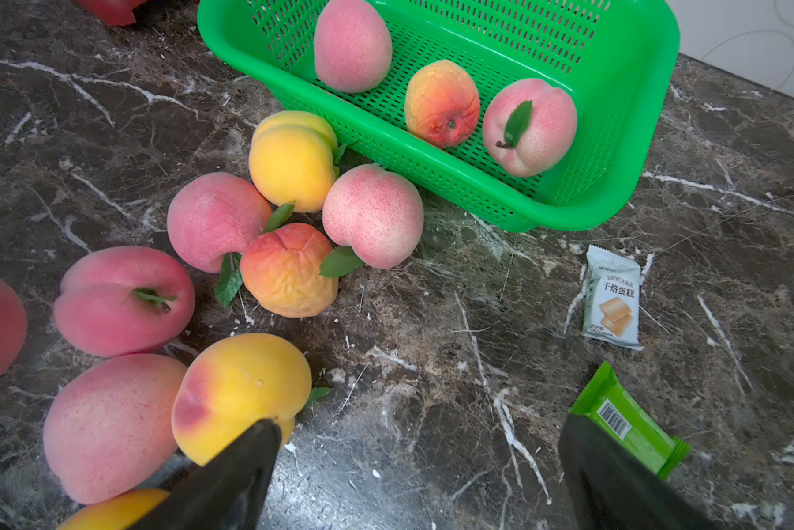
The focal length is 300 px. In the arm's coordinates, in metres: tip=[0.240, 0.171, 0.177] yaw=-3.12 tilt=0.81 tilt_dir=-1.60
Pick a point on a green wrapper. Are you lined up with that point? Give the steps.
Green wrapper: at (631, 431)
Where the gripper would land if lowered vertically: (412, 398)
Offset right in the image: about 0.177 m
Offset up in the image: about -0.021 m
Image right, in the arm's axes = (cos(yaw), sin(yaw)) = (cos(-3.12), sin(-3.12)) = (-1.000, -0.022)
Image up, in the arm's axes = (-sin(yaw), cos(yaw)) = (0.022, -1.000)
Move = offset right * image right + offset up * image up = 0.177 * (-1.000, -0.022) + (-0.021) * (0.022, -1.000) = (-0.177, 0.017) m
Goal = tip + move = (0.240, 0.171) + (-0.177, 0.017) = (0.063, 0.188) m
Length of the move = sqrt((-0.177)^2 + 0.017^2) = 0.178 m
Lined up (within 0.02 m)? 0.178 >= 0.02, so no
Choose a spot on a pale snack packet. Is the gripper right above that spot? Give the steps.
Pale snack packet: at (611, 298)
Where the gripper would land if lowered vertically: (412, 398)
Offset right in the image: about 0.181 m
Offset up in the image: about 0.081 m
Image right, in the arm's axes = (cos(yaw), sin(yaw)) = (cos(-3.12), sin(-3.12)) = (-1.000, -0.022)
Image up, in the arm's axes = (-sin(yaw), cos(yaw)) = (0.022, -1.000)
Move = offset right * image right + offset up * image up = 0.181 * (-1.000, -0.022) + 0.081 * (0.022, -1.000) = (-0.179, -0.085) m
Goal = tip + move = (0.240, 0.171) + (-0.179, -0.085) = (0.061, 0.086) m
Length of the move = sqrt((-0.179)^2 + (-0.085)^2) = 0.198 m
Lined up (within 0.02 m)? 0.198 >= 0.02, so no
